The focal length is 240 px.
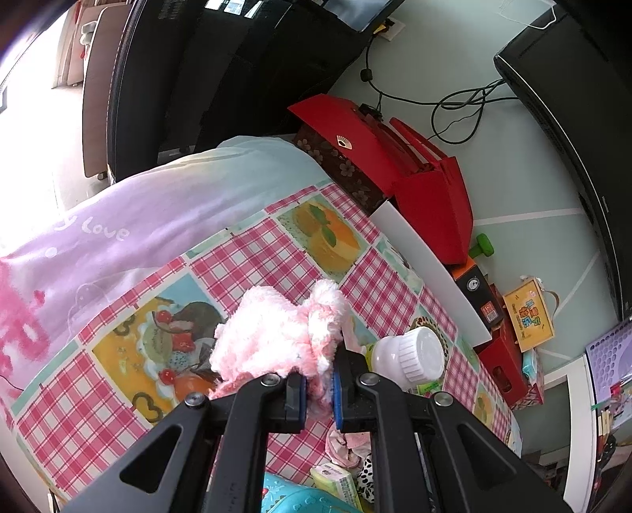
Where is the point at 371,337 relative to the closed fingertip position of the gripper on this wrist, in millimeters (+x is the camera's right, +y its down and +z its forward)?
(69, 48, 156)

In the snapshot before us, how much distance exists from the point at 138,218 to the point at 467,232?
0.600 metres

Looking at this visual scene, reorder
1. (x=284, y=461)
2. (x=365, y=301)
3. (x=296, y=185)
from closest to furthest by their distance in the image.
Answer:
(x=284, y=461)
(x=365, y=301)
(x=296, y=185)

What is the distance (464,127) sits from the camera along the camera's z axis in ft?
1.596

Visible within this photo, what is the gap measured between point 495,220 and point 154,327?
0.806 meters

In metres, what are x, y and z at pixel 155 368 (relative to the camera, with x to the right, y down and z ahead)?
(-0.121, 0.073, 0.144)

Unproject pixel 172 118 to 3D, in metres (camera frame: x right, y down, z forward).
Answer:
(-0.382, -0.411, 0.472)

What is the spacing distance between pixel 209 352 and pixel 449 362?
1.228 feet

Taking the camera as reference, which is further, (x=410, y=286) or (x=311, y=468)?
(x=410, y=286)

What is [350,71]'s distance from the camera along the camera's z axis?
0.542m

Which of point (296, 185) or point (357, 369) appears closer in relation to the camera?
point (357, 369)

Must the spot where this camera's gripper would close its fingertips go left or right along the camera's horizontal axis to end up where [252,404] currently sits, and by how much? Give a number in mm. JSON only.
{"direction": "left", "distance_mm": 19}

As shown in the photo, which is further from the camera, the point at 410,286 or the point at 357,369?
the point at 410,286

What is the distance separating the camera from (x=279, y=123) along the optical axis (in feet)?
1.709

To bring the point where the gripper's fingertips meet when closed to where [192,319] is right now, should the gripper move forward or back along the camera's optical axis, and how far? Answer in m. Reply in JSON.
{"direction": "forward", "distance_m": 0.050}

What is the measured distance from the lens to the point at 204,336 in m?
0.181

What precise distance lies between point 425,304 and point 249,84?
0.539 meters

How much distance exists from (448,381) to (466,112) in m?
0.661

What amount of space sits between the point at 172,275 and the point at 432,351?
0.233 meters

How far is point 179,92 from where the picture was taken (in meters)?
0.422

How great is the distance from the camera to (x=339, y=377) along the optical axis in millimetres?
82

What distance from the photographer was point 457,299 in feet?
1.441

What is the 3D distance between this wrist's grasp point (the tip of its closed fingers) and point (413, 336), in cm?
9.6

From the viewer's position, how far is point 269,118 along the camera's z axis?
48.3 centimetres

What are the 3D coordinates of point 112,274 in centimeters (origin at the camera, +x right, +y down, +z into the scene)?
(-17.1, 0.3, 15.2)

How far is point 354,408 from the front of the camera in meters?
0.070

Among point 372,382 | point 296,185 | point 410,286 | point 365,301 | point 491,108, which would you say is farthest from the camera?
point 491,108
